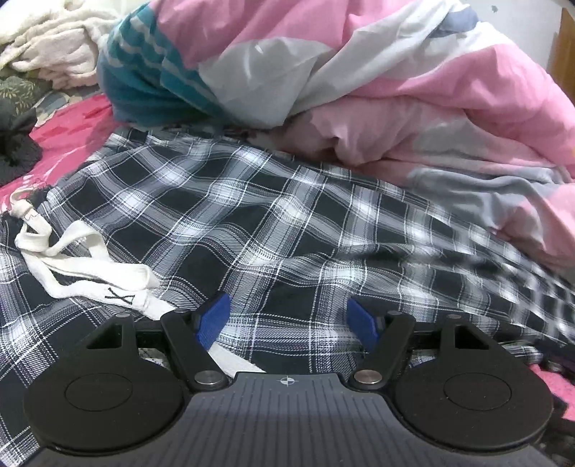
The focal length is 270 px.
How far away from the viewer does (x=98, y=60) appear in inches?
7.12

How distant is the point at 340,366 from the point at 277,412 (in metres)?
0.079

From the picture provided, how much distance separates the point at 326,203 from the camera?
0.237 m

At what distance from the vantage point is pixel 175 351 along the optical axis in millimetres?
72

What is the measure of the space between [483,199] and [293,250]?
0.258 metres

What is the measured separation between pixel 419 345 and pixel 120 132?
0.320 metres

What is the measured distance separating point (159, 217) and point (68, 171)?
0.164 meters

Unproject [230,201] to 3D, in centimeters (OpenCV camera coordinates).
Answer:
(-4.7, -2.8, 21.3)

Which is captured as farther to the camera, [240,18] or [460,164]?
[460,164]

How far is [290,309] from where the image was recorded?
149mm

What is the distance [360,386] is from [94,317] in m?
0.128

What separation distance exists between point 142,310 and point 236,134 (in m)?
0.272

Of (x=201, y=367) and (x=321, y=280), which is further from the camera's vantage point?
(x=321, y=280)

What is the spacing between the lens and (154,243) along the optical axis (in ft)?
0.549

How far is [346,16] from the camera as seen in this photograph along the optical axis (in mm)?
182

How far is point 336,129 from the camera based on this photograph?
0.257 metres

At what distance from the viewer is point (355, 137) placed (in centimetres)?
26.2

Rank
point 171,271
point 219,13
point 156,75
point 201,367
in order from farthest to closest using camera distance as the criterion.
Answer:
1. point 156,75
2. point 219,13
3. point 171,271
4. point 201,367

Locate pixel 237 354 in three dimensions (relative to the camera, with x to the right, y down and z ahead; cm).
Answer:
(-2.5, 5.7, 12.2)

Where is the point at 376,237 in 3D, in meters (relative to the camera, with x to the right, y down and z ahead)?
(0.077, 0.000, 0.229)

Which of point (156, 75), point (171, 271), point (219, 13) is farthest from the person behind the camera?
point (156, 75)

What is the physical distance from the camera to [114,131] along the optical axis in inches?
9.36

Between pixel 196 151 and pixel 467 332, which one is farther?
pixel 196 151
